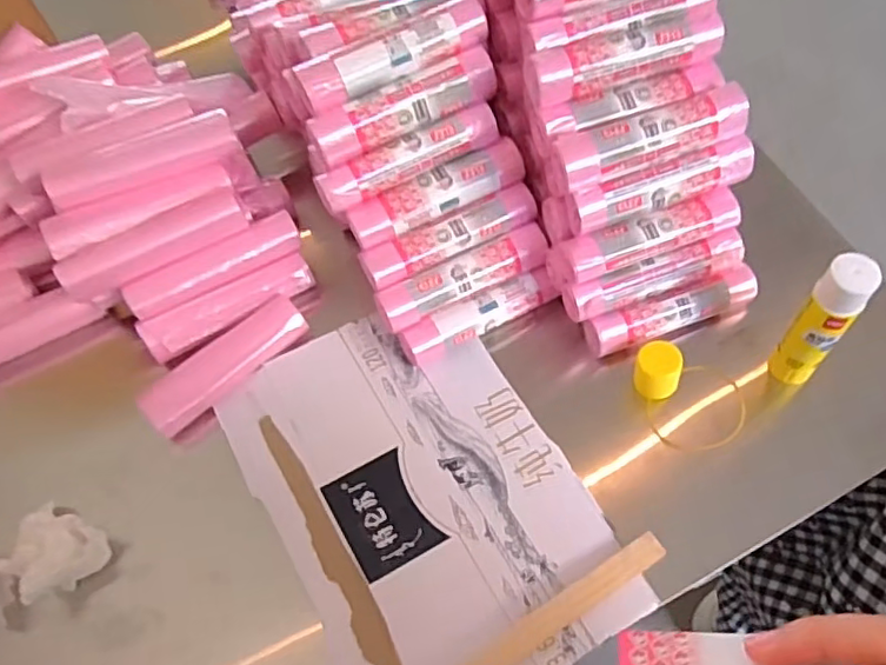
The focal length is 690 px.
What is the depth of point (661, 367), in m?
0.44
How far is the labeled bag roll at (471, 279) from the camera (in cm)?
45.7
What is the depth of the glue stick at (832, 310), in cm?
42.3
